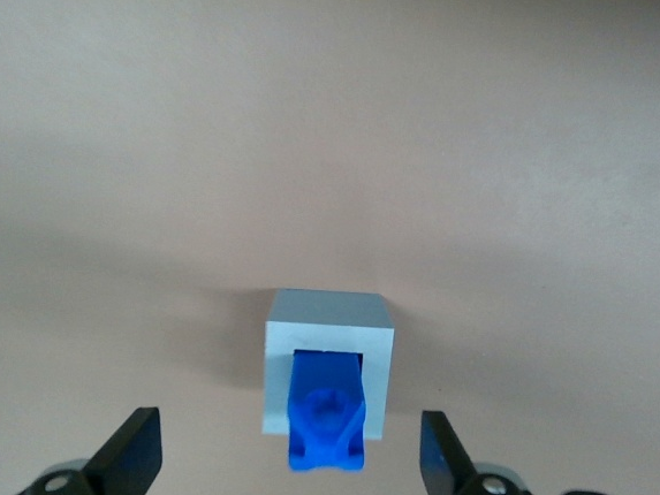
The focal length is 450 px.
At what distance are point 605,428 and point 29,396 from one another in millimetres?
544

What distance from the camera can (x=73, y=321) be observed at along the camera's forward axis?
0.387 metres

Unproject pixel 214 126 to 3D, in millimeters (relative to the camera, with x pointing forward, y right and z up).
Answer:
(357, -92, 98)

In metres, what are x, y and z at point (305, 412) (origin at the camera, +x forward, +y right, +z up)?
(0.252, -0.014, -0.095)

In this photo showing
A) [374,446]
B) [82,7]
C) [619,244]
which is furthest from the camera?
[374,446]

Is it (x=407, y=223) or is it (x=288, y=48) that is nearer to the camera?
(x=288, y=48)

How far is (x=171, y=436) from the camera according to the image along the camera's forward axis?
41.2cm

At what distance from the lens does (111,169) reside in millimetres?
362

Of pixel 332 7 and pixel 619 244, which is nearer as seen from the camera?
pixel 332 7

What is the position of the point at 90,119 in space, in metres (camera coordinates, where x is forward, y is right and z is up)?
(0.353, -0.192, 0.103)

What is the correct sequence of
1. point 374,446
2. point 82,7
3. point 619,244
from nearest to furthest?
1. point 82,7
2. point 619,244
3. point 374,446

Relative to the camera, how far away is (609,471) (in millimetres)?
431

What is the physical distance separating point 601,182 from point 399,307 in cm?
20.1

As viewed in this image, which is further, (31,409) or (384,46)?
(31,409)

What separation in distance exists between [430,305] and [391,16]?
23.8 centimetres

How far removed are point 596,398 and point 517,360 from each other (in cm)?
8.9

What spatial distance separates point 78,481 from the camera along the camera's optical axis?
9.6 centimetres

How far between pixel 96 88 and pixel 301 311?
0.239 metres

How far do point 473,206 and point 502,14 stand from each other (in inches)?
5.91

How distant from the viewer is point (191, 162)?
1.189 ft

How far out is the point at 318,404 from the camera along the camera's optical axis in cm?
25.9

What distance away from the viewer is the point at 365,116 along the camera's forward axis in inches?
14.13

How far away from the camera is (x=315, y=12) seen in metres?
0.342
